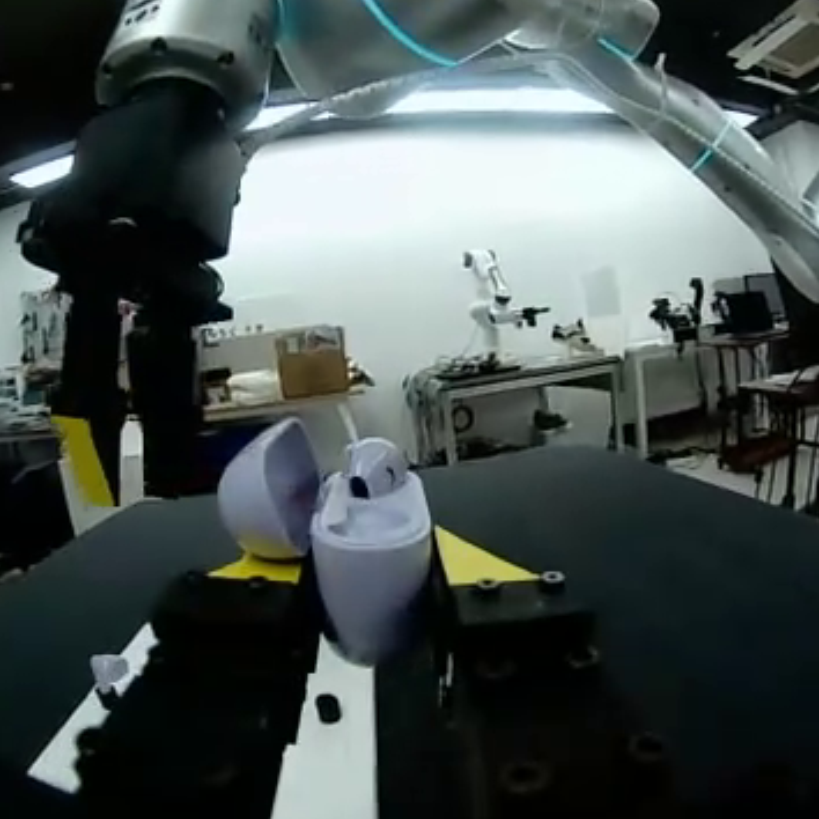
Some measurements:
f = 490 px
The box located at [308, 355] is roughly 0.3 m across.
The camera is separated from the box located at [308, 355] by 2.4 m.
